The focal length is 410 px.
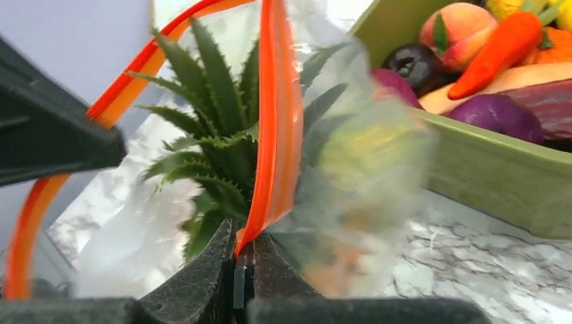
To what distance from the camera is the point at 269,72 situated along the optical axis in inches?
4.69

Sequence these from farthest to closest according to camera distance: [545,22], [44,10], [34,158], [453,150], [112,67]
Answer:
[112,67]
[44,10]
[545,22]
[453,150]
[34,158]

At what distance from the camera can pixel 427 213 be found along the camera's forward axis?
454 millimetres

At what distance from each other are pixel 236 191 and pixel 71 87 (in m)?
0.614

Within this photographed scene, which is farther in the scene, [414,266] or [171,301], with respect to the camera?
[414,266]

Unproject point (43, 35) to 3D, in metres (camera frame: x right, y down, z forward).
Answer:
(-0.368, -0.191, 0.595)

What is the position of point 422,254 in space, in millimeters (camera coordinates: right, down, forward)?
(143, 98, 431)

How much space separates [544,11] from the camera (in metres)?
0.443

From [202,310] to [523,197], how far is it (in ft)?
1.143

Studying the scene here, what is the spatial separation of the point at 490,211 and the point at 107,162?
0.375 meters

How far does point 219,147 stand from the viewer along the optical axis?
0.495 feet

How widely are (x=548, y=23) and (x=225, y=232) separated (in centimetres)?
46.4

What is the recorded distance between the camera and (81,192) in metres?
0.687

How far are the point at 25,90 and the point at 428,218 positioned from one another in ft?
1.337

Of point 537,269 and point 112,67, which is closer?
point 537,269

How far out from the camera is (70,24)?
0.619 m

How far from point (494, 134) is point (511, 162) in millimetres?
31

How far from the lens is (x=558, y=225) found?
1.161 feet

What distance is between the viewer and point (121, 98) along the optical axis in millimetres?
157

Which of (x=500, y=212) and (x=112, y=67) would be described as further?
(x=112, y=67)

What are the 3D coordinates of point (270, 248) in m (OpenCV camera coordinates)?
(-0.004, 0.024, 0.110)

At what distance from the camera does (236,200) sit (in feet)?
0.514

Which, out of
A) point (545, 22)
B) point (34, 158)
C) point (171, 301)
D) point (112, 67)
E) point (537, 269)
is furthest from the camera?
point (112, 67)
